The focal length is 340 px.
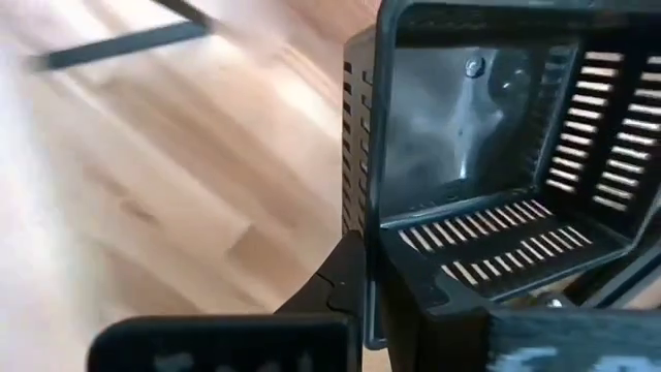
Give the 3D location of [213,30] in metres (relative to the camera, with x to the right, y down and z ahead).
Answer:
(-0.085, -0.108, 0.230)

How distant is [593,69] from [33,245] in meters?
0.406

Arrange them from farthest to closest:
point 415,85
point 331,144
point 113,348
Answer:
1. point 331,144
2. point 415,85
3. point 113,348

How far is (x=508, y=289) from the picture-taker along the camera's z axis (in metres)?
0.135

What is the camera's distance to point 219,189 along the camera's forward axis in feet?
0.827

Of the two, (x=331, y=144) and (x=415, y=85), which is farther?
(x=331, y=144)

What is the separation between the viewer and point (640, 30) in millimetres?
142

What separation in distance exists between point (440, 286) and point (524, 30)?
135 mm

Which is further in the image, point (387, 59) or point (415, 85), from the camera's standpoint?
point (415, 85)

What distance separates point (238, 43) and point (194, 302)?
203 millimetres

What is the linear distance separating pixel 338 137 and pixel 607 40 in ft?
0.500

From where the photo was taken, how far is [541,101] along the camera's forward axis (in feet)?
0.550

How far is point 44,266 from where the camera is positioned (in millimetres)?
280

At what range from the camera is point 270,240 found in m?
0.257

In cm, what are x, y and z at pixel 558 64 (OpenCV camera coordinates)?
(10.8, -5.9, 16.2)

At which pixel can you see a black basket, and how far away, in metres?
[485,155], 0.171 metres

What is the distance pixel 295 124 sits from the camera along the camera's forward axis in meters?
0.238

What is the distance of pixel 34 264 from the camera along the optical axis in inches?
11.02
